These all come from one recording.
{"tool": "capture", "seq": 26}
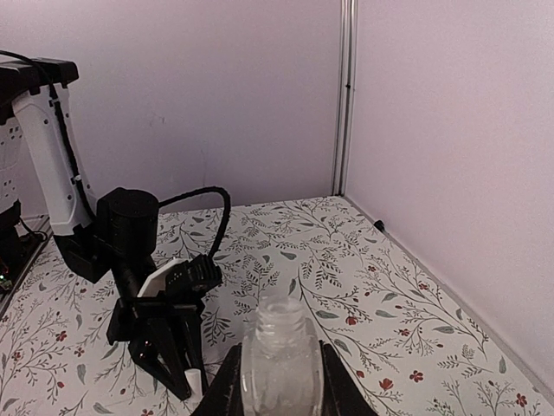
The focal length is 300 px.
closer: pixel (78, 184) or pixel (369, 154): pixel (78, 184)
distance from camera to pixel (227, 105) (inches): 25.3
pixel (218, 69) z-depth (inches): 23.7
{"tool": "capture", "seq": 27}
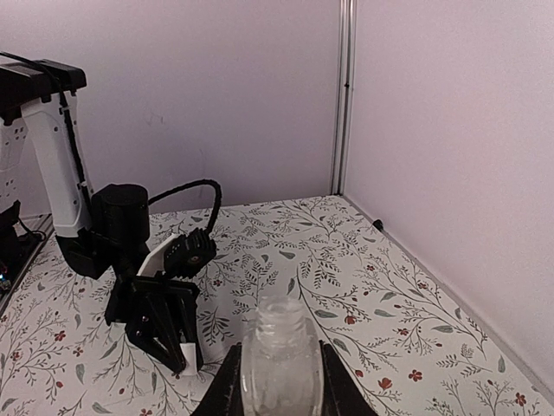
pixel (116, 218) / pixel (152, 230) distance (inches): 11.1
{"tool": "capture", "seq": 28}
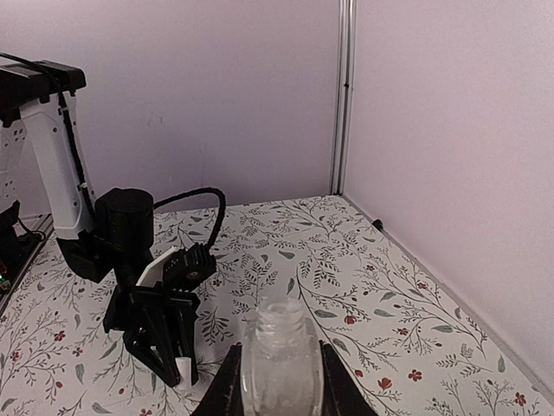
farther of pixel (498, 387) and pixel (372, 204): pixel (372, 204)
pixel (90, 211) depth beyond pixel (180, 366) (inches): 3.3
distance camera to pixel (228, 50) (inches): 23.2
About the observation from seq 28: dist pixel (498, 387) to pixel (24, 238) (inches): 33.5
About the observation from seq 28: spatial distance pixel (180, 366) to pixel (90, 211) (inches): 8.6
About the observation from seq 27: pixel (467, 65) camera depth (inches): 13.6
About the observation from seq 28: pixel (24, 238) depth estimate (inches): 18.4
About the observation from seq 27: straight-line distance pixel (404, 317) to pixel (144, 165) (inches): 24.4
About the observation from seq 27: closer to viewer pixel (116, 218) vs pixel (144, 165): pixel (116, 218)
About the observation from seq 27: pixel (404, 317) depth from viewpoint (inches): 14.3
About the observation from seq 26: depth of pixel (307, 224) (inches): 24.0
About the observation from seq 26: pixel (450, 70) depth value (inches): 15.0
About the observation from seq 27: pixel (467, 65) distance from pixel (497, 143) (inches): 5.0
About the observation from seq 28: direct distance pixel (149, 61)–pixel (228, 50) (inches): 7.0
